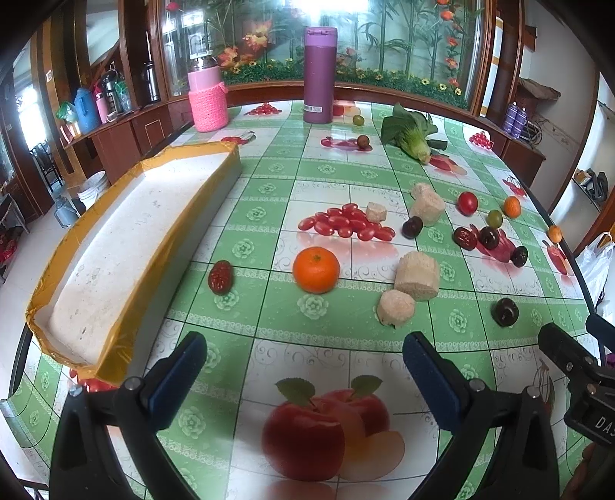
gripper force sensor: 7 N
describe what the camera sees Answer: A table with a green and white checked, fruit-print cover holds scattered fruit, beige chunks, a leafy green vegetable, two bottles and a white tray edged with yellow tape, with black gripper parts in the foreground.
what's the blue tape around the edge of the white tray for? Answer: Tape is yellow, not blue; purpose isn't clear
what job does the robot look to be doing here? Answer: Probably sorting or picking up food items
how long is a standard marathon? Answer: About 42.2 km
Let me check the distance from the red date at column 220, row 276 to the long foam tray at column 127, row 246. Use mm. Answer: 143
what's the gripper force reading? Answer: 7 N
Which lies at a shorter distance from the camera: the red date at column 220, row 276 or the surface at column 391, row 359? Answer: surface at column 391, row 359
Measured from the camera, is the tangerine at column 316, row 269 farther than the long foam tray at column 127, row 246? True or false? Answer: false
